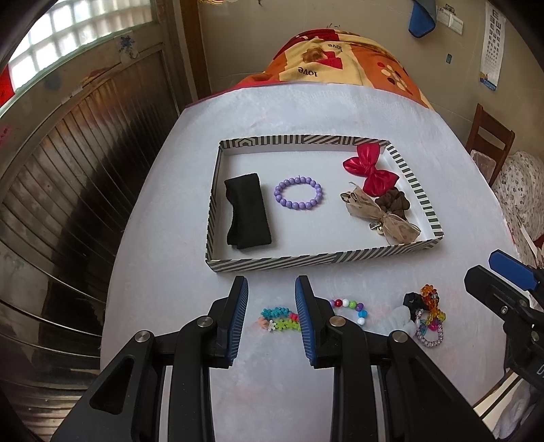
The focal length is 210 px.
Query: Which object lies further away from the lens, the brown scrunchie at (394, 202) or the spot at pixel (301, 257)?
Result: brown scrunchie at (394, 202)
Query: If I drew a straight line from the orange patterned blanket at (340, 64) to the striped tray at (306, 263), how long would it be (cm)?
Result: 56.5
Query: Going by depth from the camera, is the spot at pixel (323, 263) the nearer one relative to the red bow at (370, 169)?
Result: Yes
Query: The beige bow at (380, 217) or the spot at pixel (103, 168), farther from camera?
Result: spot at pixel (103, 168)
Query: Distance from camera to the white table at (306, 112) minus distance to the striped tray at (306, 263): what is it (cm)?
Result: 17.2
